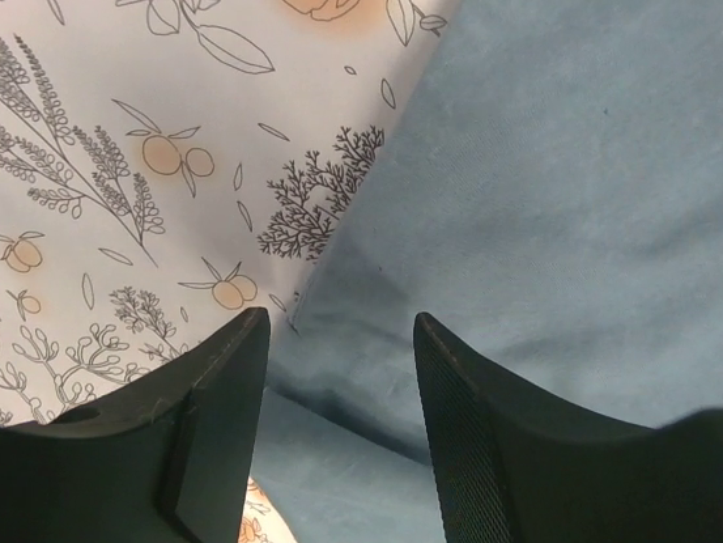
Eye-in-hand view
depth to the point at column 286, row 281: 15.9 centimetres
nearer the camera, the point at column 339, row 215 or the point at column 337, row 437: the point at column 339, row 215
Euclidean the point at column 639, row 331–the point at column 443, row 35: 10.8 centimetres
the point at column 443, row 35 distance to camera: 12.2 centimetres
